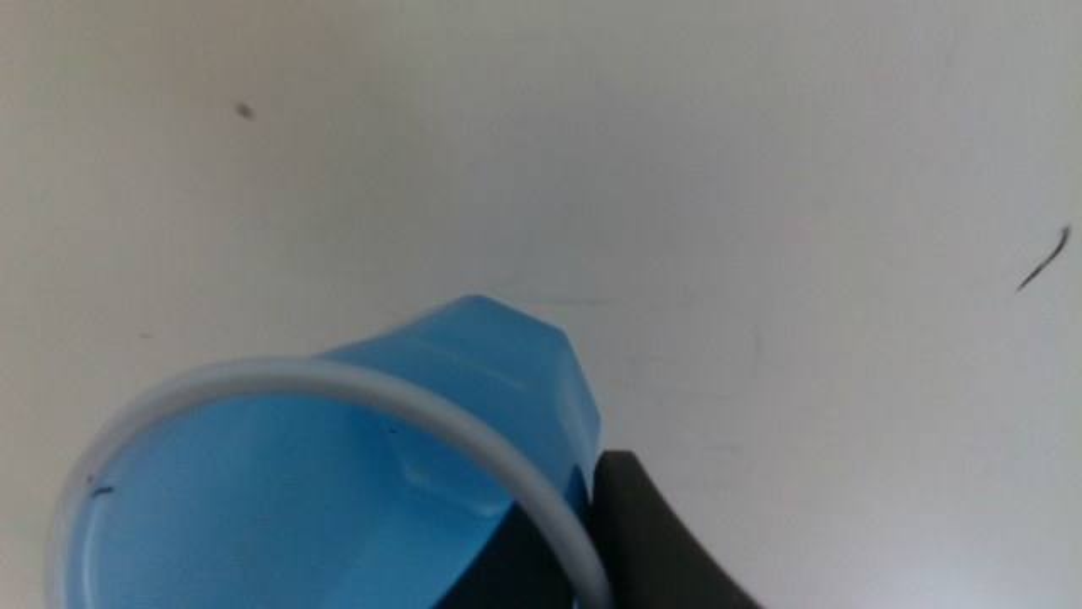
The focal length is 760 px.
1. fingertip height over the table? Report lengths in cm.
9.2 centimeters
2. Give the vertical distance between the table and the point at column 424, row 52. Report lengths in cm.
0.0 centimeters
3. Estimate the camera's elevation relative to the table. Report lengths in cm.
20.1 centimeters
